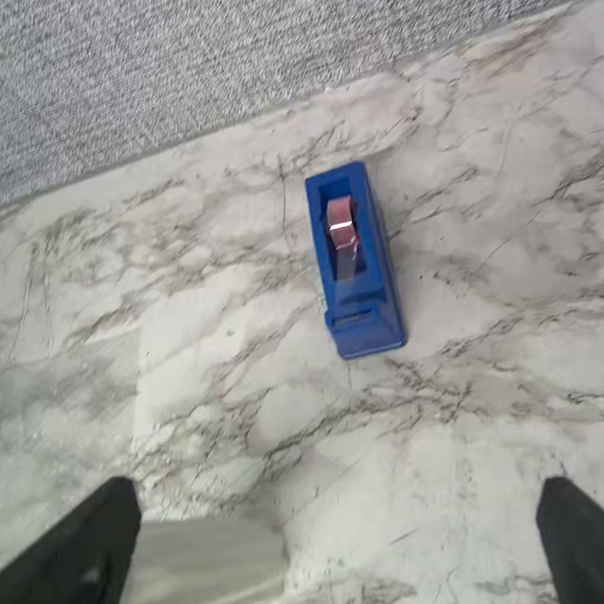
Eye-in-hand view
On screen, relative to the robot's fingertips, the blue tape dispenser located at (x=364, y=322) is higher.
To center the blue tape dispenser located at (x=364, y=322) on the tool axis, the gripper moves 1.7 cm right and 9.4 cm down.
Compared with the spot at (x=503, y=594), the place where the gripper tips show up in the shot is higher.
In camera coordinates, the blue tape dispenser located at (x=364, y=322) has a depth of 32.7 cm.
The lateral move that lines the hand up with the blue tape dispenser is 1.7 cm right.
